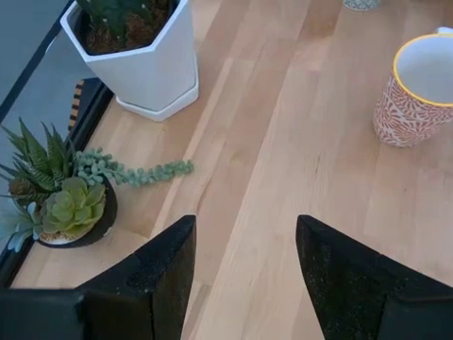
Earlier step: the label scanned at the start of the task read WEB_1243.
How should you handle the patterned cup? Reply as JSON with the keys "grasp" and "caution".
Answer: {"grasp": "close the fingers gently around the outside of the cup or on its wall", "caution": "keep it upright and avoid squeezing hard, as it may be breakable"}
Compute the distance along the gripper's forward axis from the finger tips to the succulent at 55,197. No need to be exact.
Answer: 186 millimetres
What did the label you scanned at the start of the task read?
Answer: The label read WEB_1243.
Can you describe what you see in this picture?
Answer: My two dark gripper fingers are over a light wooden surface, with potted plants on the left and a patterned mug with a yellow rim at the upper right.
